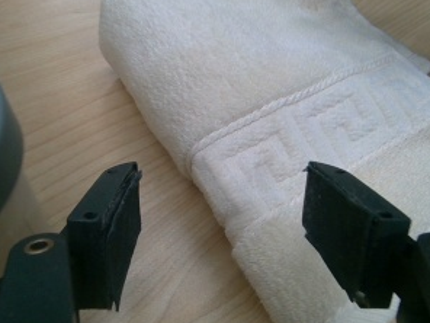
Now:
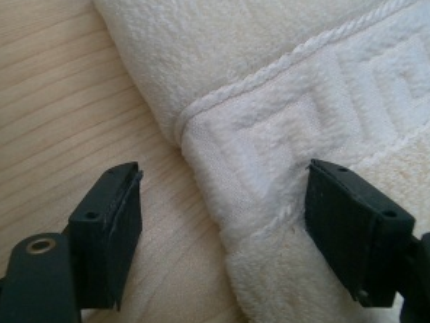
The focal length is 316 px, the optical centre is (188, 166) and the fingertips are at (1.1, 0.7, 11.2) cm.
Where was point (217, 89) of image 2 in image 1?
[209, 134]
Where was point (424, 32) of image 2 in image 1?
[354, 97]
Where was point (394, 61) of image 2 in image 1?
[334, 116]
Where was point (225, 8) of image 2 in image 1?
[212, 82]
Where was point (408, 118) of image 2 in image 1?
[349, 154]
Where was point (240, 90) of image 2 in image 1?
[225, 133]
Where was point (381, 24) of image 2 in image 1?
[321, 93]
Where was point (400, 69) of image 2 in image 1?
[339, 121]
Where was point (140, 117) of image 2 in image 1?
[160, 166]
